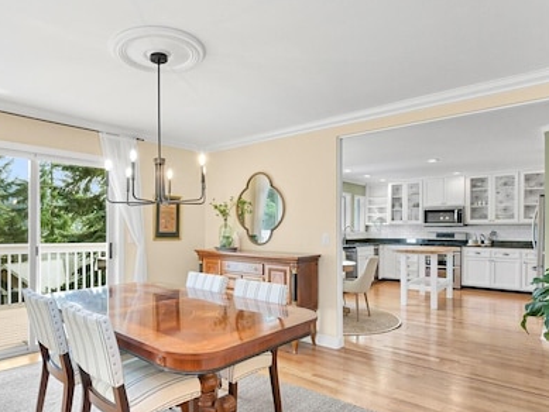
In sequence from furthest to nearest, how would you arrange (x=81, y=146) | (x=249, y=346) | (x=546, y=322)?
1. (x=81, y=146)
2. (x=546, y=322)
3. (x=249, y=346)

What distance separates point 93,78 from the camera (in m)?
2.78

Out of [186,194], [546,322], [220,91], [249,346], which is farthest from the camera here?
[186,194]

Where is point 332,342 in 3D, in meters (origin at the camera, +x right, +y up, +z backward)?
(0.57, -1.45, -4.15)

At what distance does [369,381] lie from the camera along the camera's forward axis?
10.7 ft

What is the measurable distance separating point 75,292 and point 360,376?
8.12 feet

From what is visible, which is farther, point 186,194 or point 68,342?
point 186,194

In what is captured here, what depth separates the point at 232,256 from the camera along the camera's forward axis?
4.41 metres

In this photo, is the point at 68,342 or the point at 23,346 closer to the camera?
the point at 68,342

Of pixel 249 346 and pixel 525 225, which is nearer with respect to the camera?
pixel 249 346

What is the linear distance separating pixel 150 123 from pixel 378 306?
14.4 ft

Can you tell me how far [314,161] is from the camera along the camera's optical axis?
14.5 ft

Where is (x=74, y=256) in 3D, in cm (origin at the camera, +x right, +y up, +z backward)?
(-241, -60, -421)

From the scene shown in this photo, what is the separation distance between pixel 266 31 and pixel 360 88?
1.29 m

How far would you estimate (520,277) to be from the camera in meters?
7.63

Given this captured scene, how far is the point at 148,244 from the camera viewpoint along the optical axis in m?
4.51

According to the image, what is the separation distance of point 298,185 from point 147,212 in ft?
5.99

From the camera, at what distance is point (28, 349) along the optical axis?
3.42m

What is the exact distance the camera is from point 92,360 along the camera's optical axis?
1674 millimetres

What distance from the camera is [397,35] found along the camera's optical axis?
2.50 m

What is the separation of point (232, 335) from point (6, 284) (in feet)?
12.1

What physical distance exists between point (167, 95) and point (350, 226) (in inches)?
266

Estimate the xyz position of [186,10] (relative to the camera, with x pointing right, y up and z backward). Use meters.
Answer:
(-0.47, 1.02, -2.01)
